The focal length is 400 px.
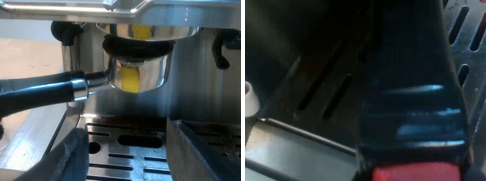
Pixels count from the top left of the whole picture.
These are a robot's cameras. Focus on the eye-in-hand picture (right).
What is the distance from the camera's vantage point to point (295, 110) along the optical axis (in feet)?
0.771

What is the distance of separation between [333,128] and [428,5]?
126 millimetres

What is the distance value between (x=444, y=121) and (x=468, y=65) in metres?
0.157

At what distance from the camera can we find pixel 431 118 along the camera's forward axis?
0.304 ft

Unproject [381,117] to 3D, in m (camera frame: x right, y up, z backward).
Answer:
(0.004, -0.006, -0.094)

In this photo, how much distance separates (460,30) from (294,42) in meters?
0.106

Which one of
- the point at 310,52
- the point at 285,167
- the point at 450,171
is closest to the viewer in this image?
the point at 450,171

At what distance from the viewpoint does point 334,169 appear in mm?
214

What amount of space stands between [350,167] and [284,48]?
0.264 ft

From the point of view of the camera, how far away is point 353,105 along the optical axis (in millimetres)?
234

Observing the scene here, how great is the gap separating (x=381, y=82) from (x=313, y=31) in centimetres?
17.2

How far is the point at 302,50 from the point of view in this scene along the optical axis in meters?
0.258

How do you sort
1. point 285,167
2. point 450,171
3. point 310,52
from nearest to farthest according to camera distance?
point 450,171, point 285,167, point 310,52

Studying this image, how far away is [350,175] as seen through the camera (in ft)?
0.353

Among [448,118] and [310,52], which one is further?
[310,52]

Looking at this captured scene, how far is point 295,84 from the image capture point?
245 millimetres

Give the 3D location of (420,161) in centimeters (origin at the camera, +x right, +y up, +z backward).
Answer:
(1.2, -1.6, -9.0)

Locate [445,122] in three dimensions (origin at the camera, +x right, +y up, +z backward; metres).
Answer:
(0.019, -0.007, -0.092)

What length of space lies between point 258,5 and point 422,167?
146 millimetres

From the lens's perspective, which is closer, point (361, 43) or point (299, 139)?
point (299, 139)

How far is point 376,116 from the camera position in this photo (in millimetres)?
94

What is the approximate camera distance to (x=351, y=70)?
0.248 metres
